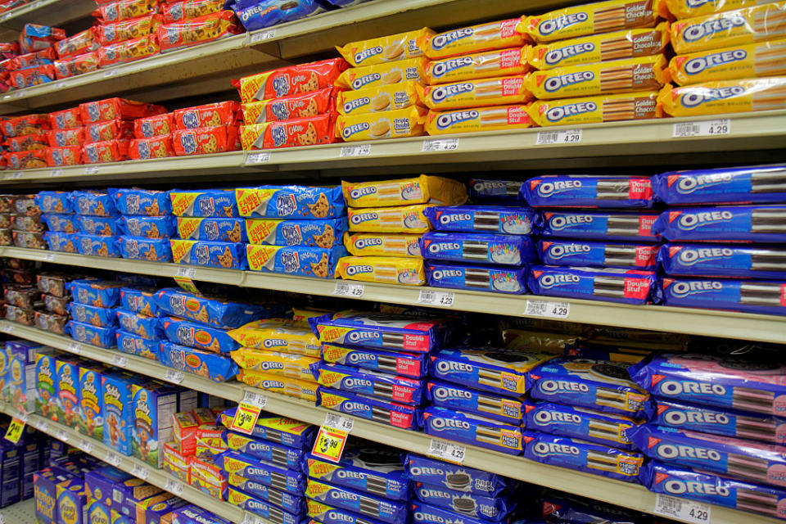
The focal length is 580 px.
How far does the blue oreo package near (589, 191) lie from the point of view of this shot?
A) 64.9 in
B) 36.5 in
B)
Guess how far the cracker box near (152, 420) is from the lens.
A) 33.7 in
B) 60.9 in
B)
How far does the camera sit from the yellow snack package near (600, 78)?
A) 35.2 in
B) 15.6 in
C) 10.4 in
D) 23.4 in
A)
Find the depth of the shelf price tag near (702, 128).
A) 8.3 in
B) 31.6 in
C) 61.7 in
D) 16.2 in
B)
Report the point-to-point distance between the cracker box near (152, 420) and the shelf price tag near (702, 128).
A) 83.1 in
B) 56.8 in
B)
